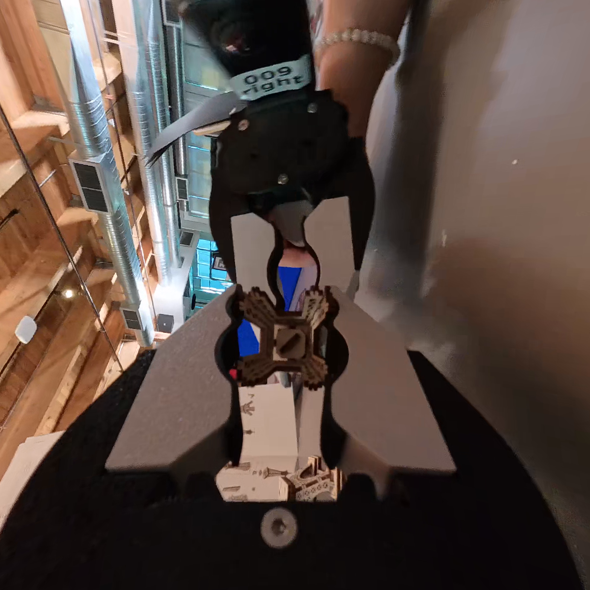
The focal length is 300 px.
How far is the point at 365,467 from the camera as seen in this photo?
0.211 feet

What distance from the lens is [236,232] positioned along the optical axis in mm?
178

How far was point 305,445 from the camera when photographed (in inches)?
12.72

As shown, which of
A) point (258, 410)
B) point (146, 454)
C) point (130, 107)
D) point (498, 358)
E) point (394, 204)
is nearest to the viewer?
point (146, 454)

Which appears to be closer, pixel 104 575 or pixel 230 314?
pixel 104 575

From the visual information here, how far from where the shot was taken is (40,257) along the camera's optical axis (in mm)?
3724

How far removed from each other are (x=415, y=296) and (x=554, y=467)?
0.096 m

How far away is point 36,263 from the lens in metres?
3.666

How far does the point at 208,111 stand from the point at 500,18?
3.940 feet

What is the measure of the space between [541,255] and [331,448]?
91 mm

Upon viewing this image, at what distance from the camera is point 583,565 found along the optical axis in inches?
2.87

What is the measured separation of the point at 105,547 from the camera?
0.043 metres

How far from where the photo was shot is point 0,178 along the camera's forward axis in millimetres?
2731

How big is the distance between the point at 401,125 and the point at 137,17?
6015 millimetres

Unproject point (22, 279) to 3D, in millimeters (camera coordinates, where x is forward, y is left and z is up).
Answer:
(3476, 3237, 158)

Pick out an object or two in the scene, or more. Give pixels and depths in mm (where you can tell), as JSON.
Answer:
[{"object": "blue bin", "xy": [288, 282]}, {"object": "grey table", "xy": [526, 232], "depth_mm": 109}]

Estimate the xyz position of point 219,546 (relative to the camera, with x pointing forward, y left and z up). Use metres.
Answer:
(0.044, 0.012, -0.040)

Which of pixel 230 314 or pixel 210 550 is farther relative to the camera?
pixel 230 314
